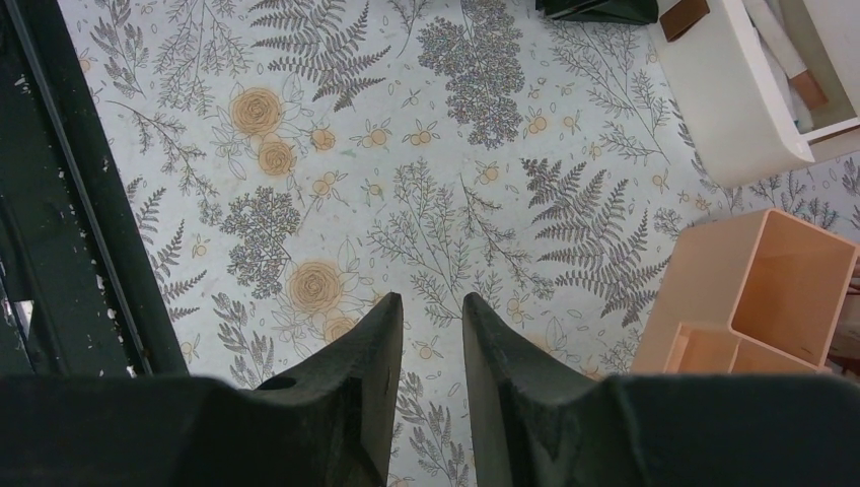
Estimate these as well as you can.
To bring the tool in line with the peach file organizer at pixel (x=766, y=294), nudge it right.
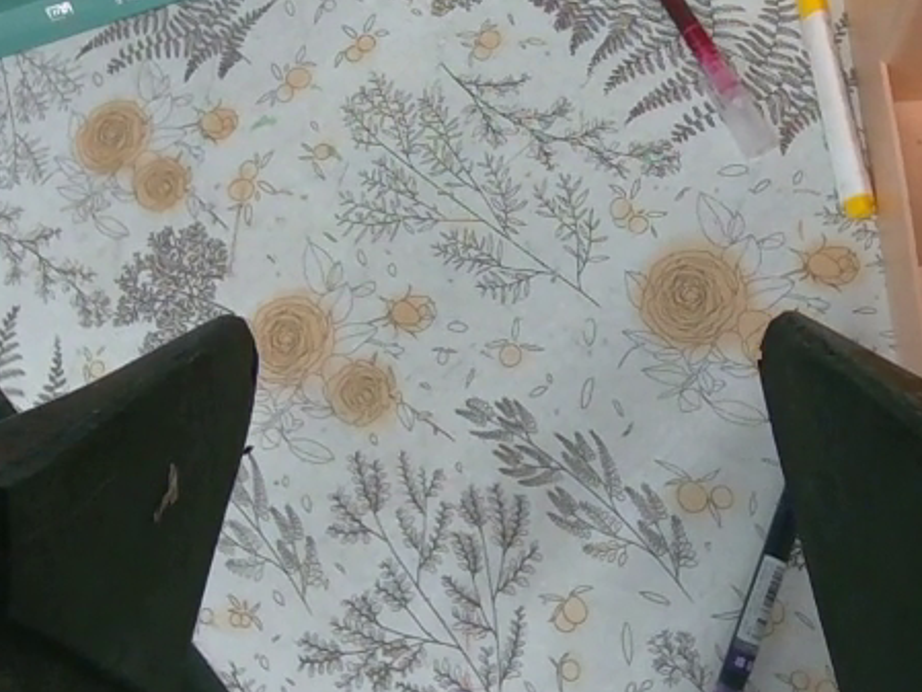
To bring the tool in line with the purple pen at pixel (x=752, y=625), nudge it right.
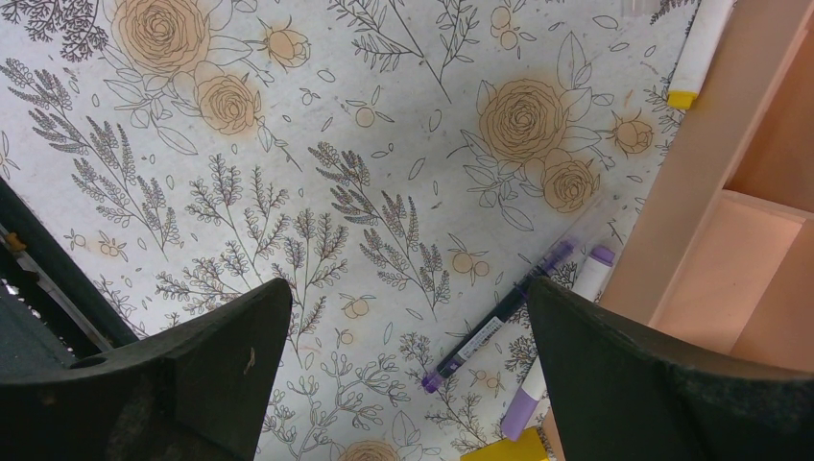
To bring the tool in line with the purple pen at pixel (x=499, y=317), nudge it right.
